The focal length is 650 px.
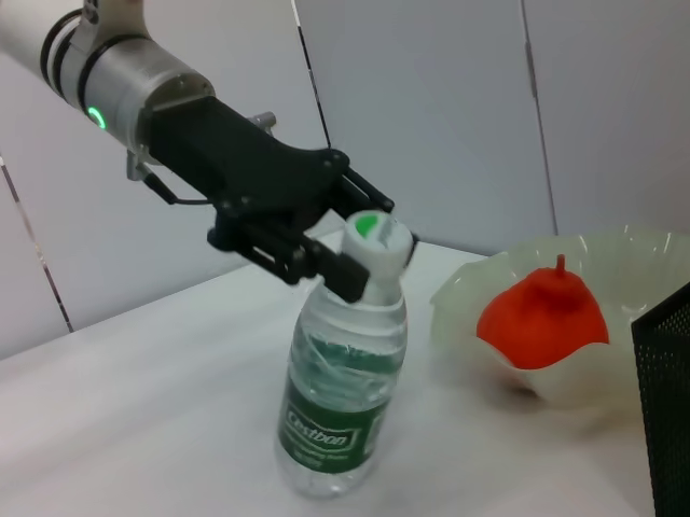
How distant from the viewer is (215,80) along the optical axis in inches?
33.30

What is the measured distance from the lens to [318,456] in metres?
0.351

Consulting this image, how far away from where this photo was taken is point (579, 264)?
53.6 centimetres

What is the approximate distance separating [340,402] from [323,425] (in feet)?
0.060

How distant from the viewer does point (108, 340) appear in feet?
2.426

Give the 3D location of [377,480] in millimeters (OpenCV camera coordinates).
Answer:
(15, 133, 394)

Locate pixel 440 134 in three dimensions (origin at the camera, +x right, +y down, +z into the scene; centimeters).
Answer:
(9.6, -13.8, 71.4)

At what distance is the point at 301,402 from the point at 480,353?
0.449 ft

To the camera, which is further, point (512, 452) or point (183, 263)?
point (183, 263)

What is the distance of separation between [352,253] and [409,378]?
22.1 centimetres

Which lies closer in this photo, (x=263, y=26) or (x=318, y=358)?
(x=318, y=358)

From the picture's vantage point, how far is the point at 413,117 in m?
0.744

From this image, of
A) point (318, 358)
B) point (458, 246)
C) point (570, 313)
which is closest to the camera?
point (318, 358)

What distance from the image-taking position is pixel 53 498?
0.459 m

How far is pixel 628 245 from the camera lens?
1.705ft

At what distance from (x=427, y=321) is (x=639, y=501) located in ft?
0.914

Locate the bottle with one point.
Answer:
(343,415)

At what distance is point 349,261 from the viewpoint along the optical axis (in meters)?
0.300
